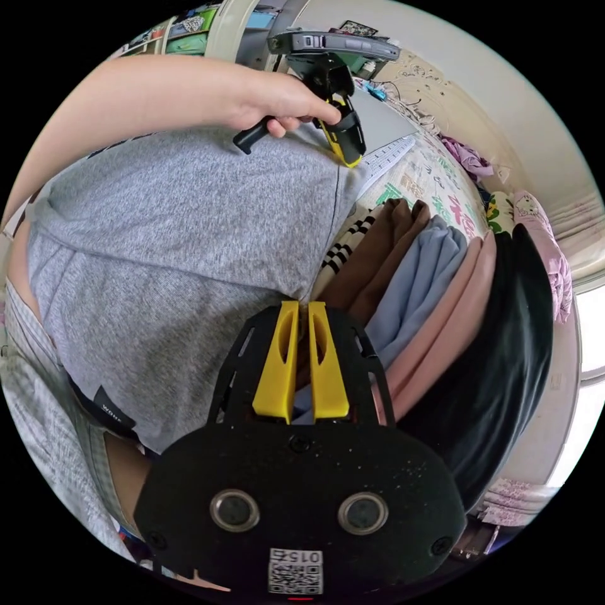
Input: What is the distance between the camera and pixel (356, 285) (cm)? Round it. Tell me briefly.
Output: From the viewpoint of this photo, pixel (356, 285) is 18 centimetres away.
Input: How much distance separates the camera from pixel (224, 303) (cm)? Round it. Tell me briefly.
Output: Pixel (224, 303) is at a depth of 15 centimetres.
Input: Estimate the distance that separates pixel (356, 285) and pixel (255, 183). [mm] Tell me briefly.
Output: From pixel (356, 285) to pixel (255, 183) it is 165 millimetres.
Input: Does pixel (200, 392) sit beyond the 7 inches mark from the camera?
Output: nope
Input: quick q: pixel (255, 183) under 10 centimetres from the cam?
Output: nope
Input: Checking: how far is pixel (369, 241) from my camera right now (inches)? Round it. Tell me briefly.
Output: The distance between the lens and pixel (369, 241) is 8 inches.
